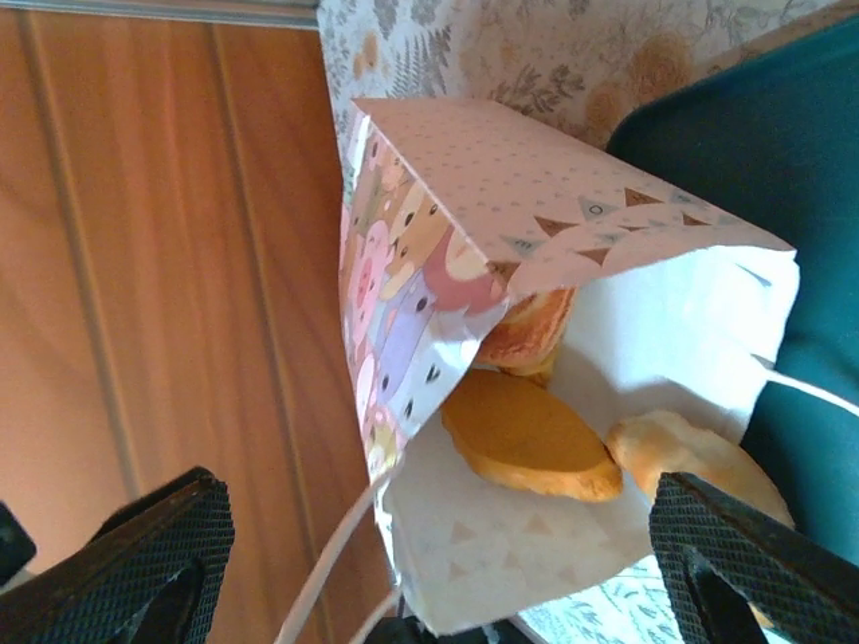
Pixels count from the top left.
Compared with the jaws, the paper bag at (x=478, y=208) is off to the right.
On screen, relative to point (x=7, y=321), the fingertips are lower.
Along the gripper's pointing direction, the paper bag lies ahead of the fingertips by 5.2 inches.
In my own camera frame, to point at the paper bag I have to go up.
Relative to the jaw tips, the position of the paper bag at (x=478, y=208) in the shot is higher.
